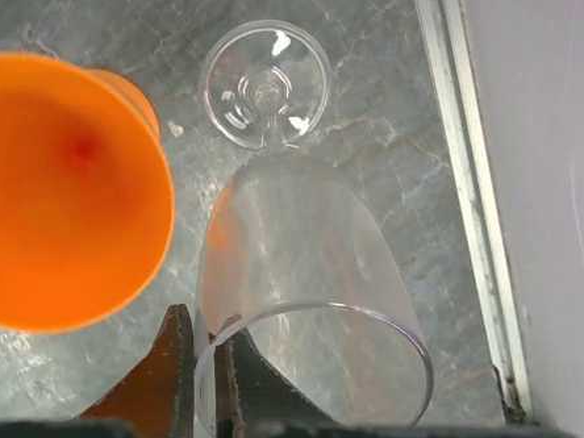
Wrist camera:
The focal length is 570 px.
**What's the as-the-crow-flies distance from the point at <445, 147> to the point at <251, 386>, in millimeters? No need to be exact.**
around 294 millimetres

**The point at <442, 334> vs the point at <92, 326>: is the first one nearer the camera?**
no

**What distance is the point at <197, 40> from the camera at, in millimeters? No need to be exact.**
around 311 millimetres

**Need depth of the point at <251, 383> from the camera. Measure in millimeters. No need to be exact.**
around 91 millimetres

